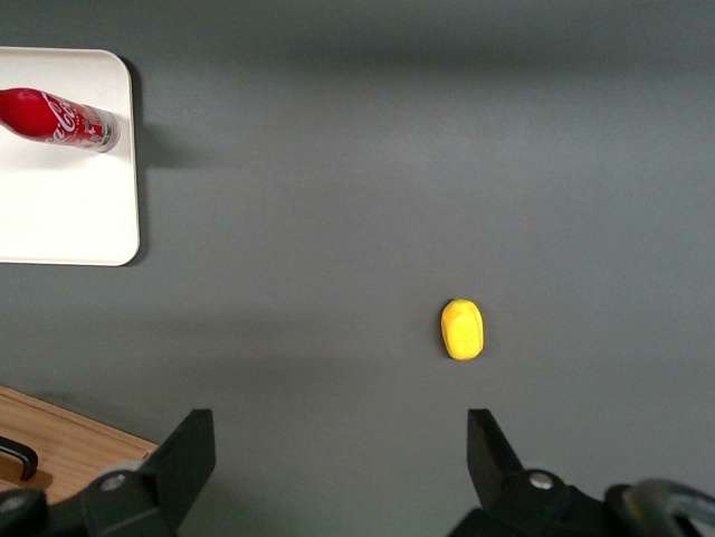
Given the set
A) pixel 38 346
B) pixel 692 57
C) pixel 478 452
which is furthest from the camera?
pixel 38 346

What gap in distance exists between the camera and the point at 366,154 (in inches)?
21.35

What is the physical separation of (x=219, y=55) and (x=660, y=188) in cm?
58.0

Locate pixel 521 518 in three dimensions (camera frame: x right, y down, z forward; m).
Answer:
(0.031, 0.048, 0.082)

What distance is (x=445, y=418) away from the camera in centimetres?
59.5

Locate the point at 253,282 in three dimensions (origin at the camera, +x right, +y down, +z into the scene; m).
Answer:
(-0.145, 0.018, 0.568)

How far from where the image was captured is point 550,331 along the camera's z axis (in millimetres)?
575

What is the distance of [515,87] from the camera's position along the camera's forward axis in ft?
1.73

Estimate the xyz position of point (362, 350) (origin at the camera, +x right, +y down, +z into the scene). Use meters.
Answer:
(0.000, 0.110, 0.581)

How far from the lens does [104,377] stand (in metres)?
0.59

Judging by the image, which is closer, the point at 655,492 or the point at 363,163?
the point at 655,492

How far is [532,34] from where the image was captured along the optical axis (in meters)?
0.52

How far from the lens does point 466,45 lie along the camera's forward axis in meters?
0.52

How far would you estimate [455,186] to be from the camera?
547 millimetres

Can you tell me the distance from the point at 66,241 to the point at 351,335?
15.59 inches

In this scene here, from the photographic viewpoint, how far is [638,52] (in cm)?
52.1

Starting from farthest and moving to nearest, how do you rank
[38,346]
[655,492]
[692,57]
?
[38,346] > [692,57] > [655,492]

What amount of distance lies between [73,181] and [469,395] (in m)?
0.60

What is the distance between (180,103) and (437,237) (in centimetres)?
36.6

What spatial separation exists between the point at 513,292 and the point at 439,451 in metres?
0.24

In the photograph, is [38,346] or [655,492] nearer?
[655,492]

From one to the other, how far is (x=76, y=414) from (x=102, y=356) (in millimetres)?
94

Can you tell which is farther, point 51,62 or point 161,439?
point 161,439
